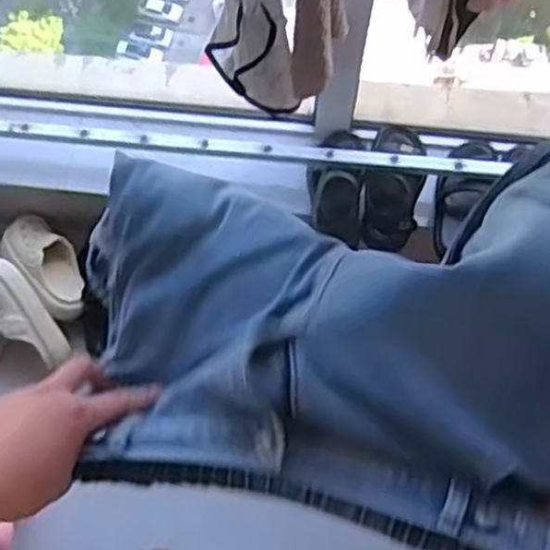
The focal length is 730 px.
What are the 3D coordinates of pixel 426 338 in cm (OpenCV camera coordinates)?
(11.0, 4.6, 53.4)

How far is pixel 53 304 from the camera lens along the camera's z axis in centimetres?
154.6

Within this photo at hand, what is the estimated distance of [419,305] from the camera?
0.539 metres

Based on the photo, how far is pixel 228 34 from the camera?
1.027 metres

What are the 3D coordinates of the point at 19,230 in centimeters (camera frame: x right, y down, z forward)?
(-57.6, -10.1, 162.9)

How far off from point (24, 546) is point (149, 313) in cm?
114.1

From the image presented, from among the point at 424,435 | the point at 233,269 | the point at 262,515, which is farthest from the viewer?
the point at 262,515

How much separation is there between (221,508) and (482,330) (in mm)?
1313

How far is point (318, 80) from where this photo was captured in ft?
3.561

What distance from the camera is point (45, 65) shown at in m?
1.725

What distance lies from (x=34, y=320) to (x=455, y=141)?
0.940 m

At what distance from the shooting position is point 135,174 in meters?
0.641

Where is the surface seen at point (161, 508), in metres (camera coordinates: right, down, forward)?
(-0.266, 0.543, 1.712)

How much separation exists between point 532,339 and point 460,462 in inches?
3.96

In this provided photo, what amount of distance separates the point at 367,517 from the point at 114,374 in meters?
0.251

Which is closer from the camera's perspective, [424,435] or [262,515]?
[424,435]

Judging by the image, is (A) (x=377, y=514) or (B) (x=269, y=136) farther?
(B) (x=269, y=136)

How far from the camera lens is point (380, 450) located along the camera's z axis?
20.88 inches

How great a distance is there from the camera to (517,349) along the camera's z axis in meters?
0.520

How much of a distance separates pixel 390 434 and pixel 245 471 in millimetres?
112

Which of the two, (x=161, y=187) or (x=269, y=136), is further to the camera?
(x=269, y=136)

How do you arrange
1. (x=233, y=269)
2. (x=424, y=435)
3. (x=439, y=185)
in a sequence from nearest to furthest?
(x=424, y=435)
(x=233, y=269)
(x=439, y=185)

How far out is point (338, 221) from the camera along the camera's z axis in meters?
1.439
